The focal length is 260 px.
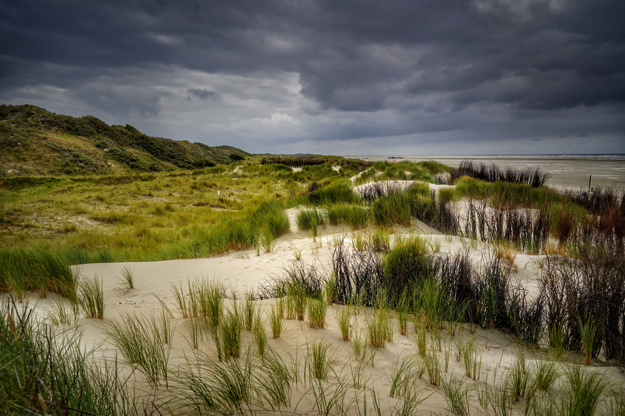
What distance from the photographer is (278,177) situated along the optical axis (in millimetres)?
21188

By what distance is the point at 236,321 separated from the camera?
2105mm

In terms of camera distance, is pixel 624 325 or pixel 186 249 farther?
pixel 186 249

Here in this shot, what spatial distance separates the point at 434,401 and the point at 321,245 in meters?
3.80

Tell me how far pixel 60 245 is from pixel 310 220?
570 cm

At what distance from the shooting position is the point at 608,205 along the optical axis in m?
6.63

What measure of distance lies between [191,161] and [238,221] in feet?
141

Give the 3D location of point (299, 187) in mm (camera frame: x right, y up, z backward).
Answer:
(-881, 1392, -17000)

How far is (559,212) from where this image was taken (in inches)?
234

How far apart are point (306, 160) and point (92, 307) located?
95.0ft

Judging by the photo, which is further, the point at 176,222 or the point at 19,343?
the point at 176,222

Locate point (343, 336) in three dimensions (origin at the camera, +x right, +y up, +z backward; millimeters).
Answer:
(287, -1170, -2342)

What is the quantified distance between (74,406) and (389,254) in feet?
11.0

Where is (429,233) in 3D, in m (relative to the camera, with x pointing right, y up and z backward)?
(2.78, -0.60, -6.07)

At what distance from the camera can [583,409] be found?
1418mm

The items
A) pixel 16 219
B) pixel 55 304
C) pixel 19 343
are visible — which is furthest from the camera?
pixel 16 219

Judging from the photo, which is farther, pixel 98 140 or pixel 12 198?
pixel 98 140

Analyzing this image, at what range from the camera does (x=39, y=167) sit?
15367 mm

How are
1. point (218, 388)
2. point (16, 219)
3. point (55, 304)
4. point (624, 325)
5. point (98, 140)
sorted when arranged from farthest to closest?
1. point (98, 140)
2. point (16, 219)
3. point (55, 304)
4. point (624, 325)
5. point (218, 388)

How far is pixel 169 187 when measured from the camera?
1605 cm

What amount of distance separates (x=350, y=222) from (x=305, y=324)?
412 centimetres

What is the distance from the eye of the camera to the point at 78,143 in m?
25.5

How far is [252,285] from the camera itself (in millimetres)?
3973
